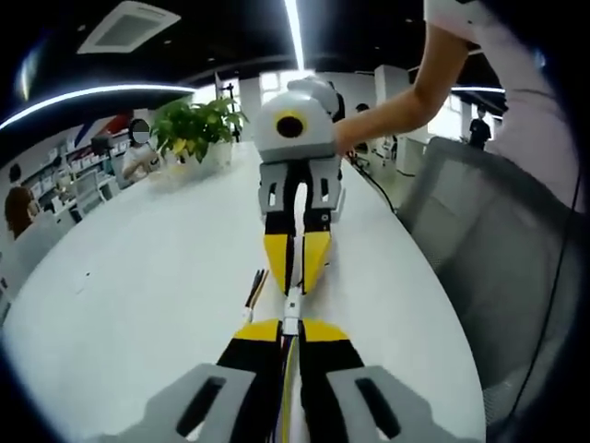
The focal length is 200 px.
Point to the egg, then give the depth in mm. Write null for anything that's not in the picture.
null
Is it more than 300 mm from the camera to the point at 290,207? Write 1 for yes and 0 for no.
0
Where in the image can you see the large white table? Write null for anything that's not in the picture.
138,269
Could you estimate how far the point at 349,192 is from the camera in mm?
432 mm
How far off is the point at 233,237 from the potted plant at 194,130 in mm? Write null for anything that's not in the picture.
493 mm
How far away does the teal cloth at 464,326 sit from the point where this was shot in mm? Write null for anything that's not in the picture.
null
